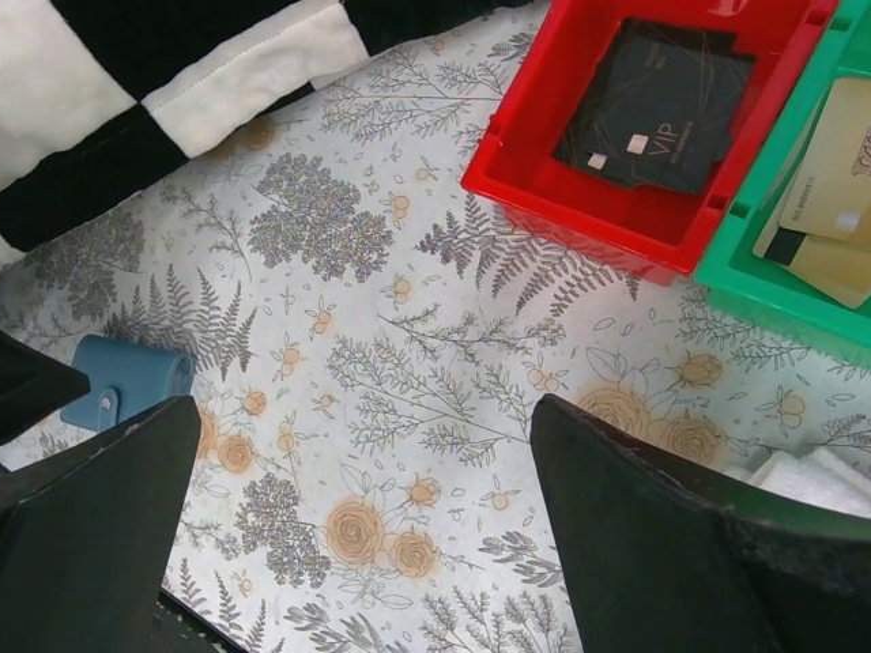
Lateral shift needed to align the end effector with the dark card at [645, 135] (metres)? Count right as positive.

0.160

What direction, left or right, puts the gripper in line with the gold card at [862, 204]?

right

